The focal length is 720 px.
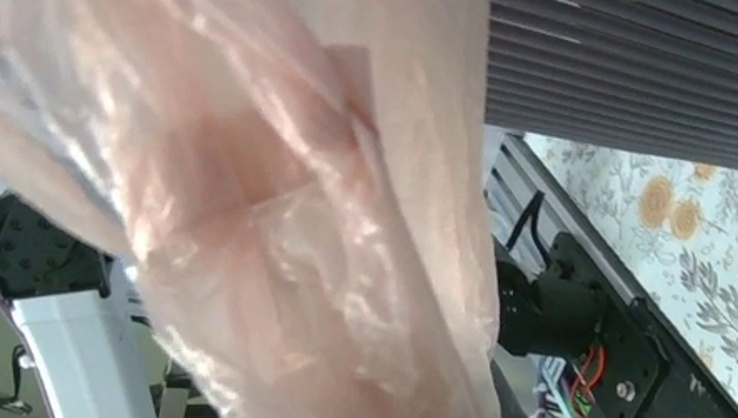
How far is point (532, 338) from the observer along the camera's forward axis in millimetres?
521

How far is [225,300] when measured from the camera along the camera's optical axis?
0.07 meters

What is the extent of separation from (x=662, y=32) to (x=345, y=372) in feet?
0.32

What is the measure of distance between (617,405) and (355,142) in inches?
19.09

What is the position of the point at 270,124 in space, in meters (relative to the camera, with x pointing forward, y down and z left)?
(0.074, -0.008, 0.009)

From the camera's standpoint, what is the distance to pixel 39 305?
44.6 cm

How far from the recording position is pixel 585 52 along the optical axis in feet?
0.47

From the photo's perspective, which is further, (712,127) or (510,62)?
(712,127)

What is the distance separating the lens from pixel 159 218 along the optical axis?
75 mm

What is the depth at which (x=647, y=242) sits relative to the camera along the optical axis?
0.52 m

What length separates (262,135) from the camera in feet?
0.24

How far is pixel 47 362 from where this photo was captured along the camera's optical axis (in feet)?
1.49

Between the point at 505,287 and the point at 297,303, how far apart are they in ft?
1.48

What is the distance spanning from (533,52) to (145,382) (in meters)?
0.42

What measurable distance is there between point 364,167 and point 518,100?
10.2 centimetres

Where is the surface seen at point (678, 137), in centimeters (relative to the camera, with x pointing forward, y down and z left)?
(18.0, -1.9, -8.0)

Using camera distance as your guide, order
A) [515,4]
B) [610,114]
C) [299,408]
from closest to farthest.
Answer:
[299,408]
[515,4]
[610,114]

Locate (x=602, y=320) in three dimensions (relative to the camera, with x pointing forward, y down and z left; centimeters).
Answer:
(53.5, 8.6, -18.1)

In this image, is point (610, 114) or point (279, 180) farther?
point (610, 114)

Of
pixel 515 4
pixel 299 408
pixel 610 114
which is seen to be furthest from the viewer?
pixel 610 114

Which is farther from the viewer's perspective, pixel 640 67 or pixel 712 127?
pixel 712 127

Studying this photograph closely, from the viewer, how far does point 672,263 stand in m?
0.48

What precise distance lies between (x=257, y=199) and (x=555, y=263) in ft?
1.88
